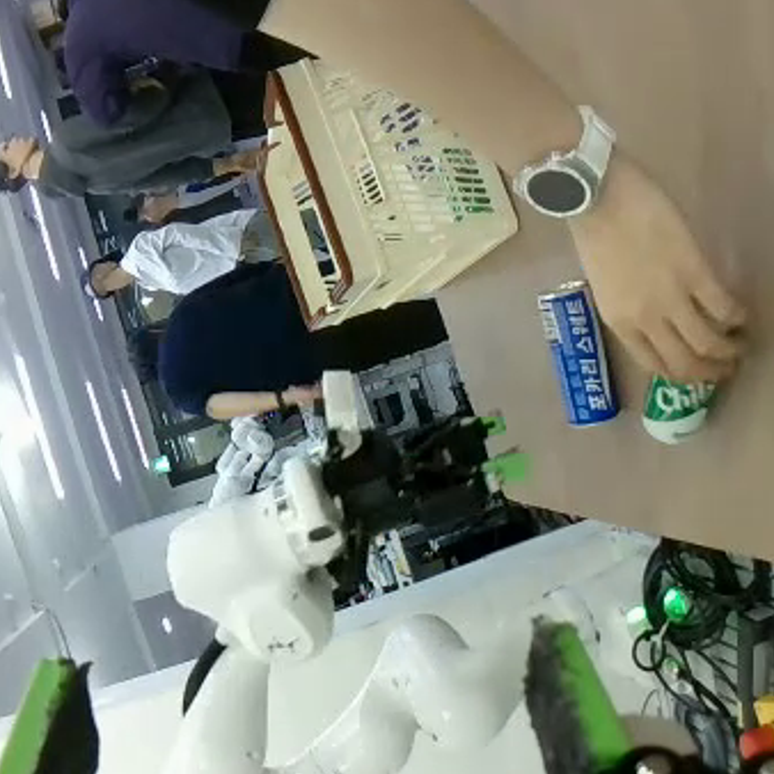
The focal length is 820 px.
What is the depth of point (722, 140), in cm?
49.2
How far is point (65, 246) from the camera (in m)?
5.83
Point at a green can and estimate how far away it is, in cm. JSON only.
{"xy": [676, 406], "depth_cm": 61.1}
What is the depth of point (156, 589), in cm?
571.4
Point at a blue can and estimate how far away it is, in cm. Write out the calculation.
Position in the image: (569, 314)
Endpoints: (561, 288), (598, 423)
Apparent size = √((598 - 561)² + (423 - 288)²) = 140 px
Physical size ≈ 13.5 cm
Depth = focal length · physical size / apparent size = 820 · 13.5 / 140 = 79.1 cm
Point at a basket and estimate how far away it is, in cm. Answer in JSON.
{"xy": [381, 200], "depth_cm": 84.5}
